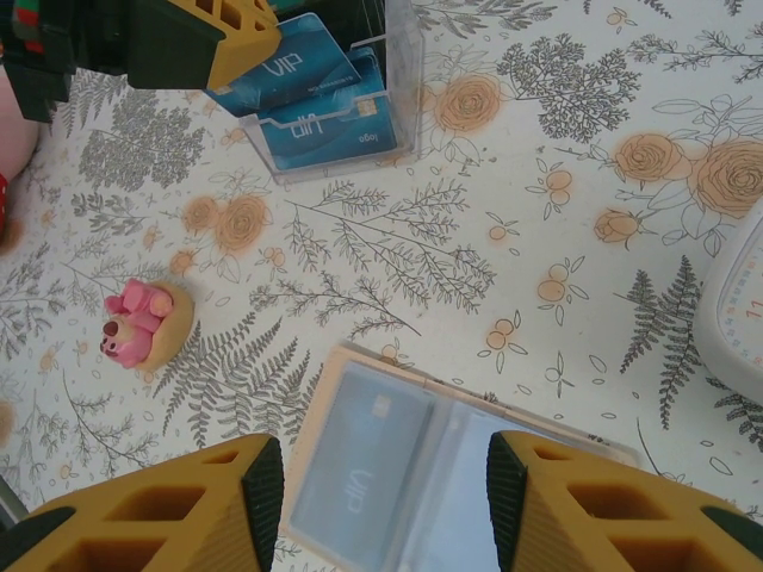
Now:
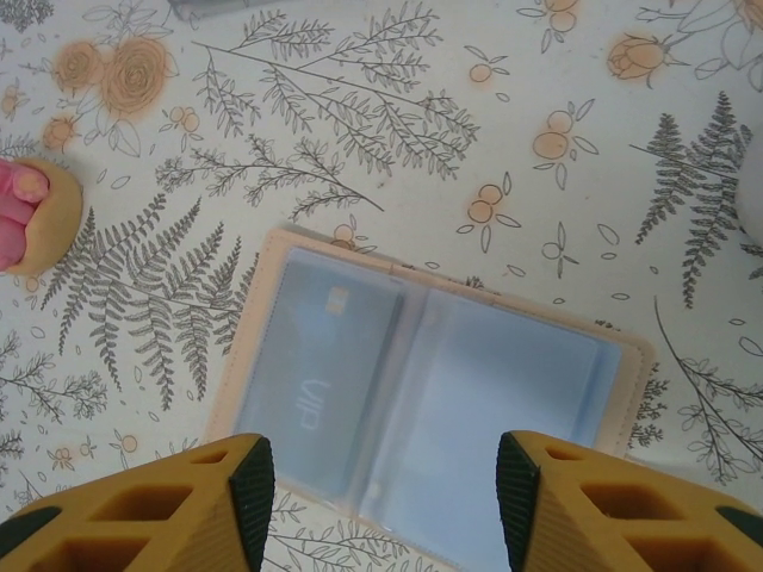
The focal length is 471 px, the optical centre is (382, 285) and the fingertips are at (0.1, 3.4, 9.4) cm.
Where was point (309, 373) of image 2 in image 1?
[356, 465]
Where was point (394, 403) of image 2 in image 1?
[422, 494]
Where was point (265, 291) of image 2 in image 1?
[326, 395]
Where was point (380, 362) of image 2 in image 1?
[413, 459]
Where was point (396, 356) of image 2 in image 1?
[426, 455]
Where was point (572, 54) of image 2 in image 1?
[567, 221]
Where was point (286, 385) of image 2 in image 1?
[338, 473]
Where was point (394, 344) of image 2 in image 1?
[424, 445]
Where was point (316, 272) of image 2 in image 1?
[366, 382]
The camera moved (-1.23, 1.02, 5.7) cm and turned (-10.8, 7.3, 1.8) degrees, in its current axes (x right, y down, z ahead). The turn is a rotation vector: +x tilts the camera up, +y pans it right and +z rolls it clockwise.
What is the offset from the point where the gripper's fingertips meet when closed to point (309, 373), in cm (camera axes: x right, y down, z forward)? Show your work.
In image 1: (356, 465)
Lens distortion: small
Without the rotation = (356, 465) rotated by (10.8, -7.3, -1.8) degrees = (302, 372)
Shift in x = 302 − 309 = -7 px, too small to triangulate
Estimated depth ≈ 19.7 cm
Right of the camera = (x − centre x) × depth / focal length = (309 − 382) × 19.7 / 471 = -3.1 cm
Down from the camera = (y − centre y) × depth / focal length = (373 − 285) × 19.7 / 471 = 3.7 cm
From the fingertips = (right, down, depth) − fingertips = (-3.1, 3.7, 19.7) − (0.1, 3.4, 9.4) = (-3.2, 0.3, 10.3) cm
If I closed now, would that point be between the fingertips? no
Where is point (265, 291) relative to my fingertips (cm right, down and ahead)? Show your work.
In image 1: (326, 395)
Lens distortion: small
Without the rotation = (326, 395) rotated by (10.8, -7.3, -1.8) degrees = (268, 308)
Shift in y = 308 − 291 = 17 px
Pixels from centre = 308 − 285 = 23 px
Depth = (focal length × move down − pixels from centre × move ahead) / shift = (471 × 1.02 − 23 × 5.7) / 17 = (480.42 − 131.1) / 17 = 349.32 / 17 = 20.5 cm
Right of the camera = (x − centre x) × depth / focal length = (265 − 382) × 20.5 / 471 = -5.1 cm
Down from the camera = (y − centre y) × depth / focal length = (291 − 285) × 20.5 / 471 = 0.3 cm
From the fingertips = (right, down, depth) − fingertips = (-5.1, 0.3, 20.5) − (0.1, 3.4, 9.4) = (-5.2, -3.1, 11.1) cm
If I closed now, would that point be between the fingertips? no
